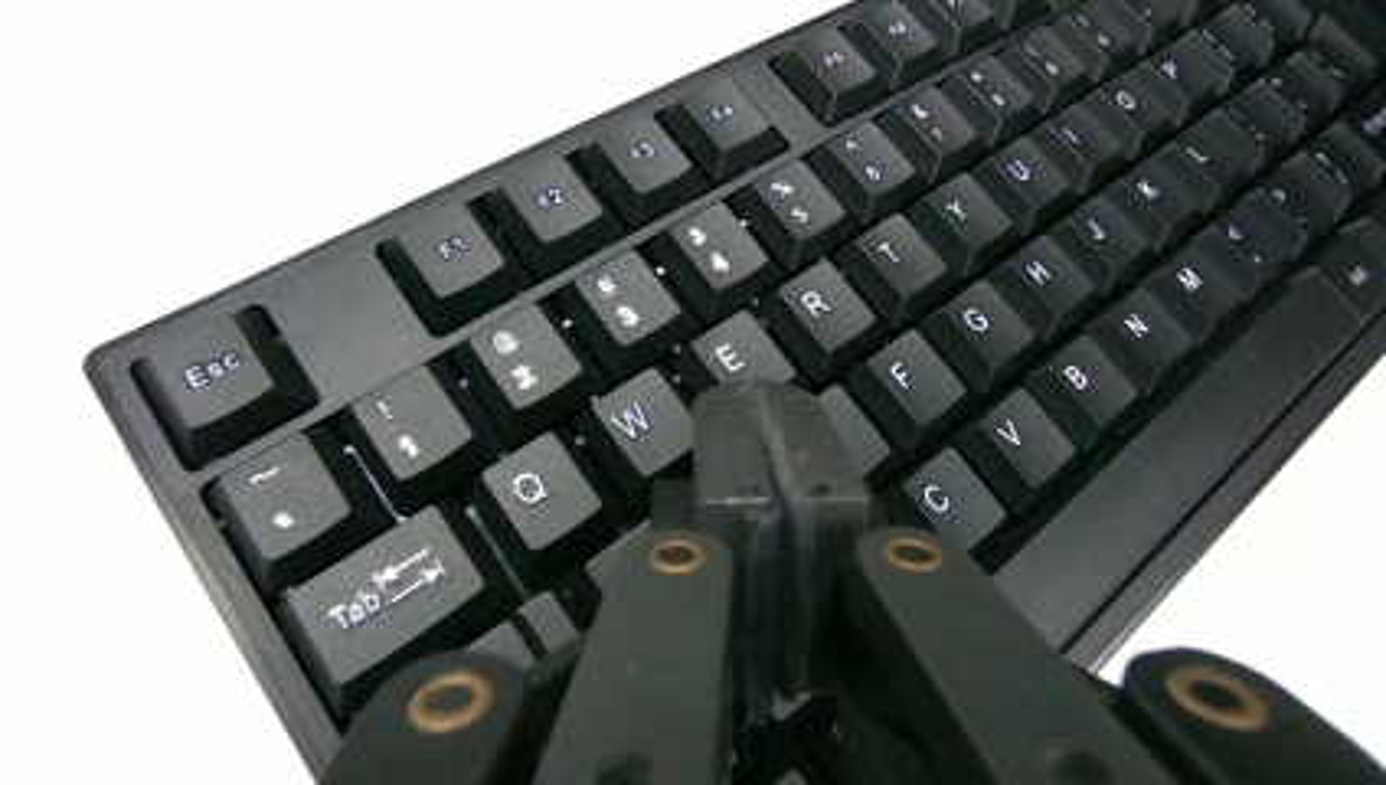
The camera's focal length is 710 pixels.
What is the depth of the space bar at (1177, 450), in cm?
12.1
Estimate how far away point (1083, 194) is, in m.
0.146
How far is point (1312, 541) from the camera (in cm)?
14.5
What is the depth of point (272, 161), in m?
0.139
